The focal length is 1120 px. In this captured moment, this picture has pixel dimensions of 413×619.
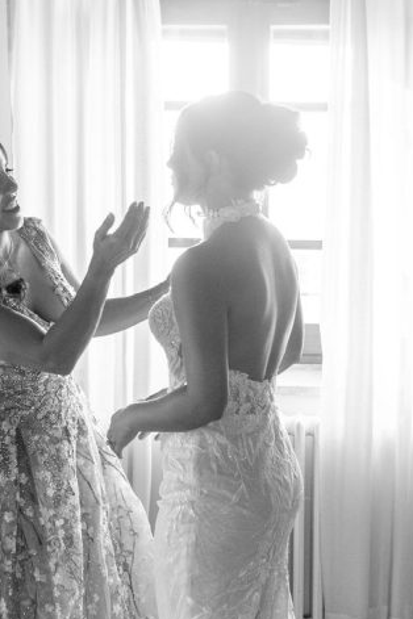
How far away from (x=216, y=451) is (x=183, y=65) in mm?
1979

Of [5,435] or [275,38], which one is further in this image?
[275,38]

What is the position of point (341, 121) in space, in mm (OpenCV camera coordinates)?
(417, -585, 3573)

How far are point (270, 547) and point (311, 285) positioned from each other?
189 centimetres

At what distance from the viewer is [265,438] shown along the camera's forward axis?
7.63 feet

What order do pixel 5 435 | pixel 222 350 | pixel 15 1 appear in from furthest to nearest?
pixel 15 1 → pixel 5 435 → pixel 222 350

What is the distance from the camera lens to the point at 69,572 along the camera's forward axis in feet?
8.82

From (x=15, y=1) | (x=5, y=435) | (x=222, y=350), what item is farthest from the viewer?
(x=15, y=1)

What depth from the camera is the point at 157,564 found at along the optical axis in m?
2.37

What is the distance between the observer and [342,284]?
11.8 ft

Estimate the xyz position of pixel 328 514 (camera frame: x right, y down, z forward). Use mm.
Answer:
(391, 663, 3627)

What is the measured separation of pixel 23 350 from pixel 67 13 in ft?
4.62

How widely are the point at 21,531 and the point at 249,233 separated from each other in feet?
3.25

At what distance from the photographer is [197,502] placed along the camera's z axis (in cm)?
230

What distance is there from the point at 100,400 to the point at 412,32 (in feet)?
4.94

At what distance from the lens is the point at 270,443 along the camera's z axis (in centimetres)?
233

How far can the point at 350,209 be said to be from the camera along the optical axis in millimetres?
3566

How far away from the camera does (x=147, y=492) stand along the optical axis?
11.8 feet

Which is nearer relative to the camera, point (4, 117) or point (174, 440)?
point (174, 440)

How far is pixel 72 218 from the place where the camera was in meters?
3.52

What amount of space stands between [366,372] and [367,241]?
41 centimetres

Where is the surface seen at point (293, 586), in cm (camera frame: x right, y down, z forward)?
(29, 93, 375)

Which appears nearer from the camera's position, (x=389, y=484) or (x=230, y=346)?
(x=230, y=346)
